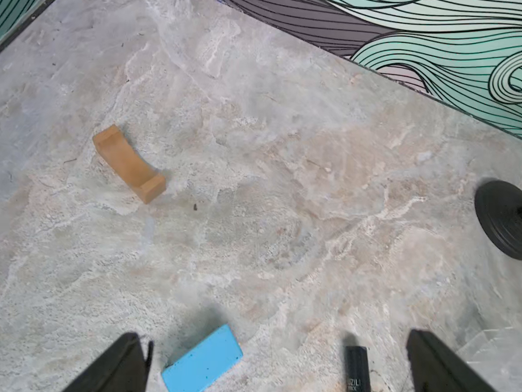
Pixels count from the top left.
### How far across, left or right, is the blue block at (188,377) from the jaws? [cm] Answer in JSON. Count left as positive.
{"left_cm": 6.7}

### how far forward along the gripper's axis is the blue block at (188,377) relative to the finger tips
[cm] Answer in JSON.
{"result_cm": 7.7}

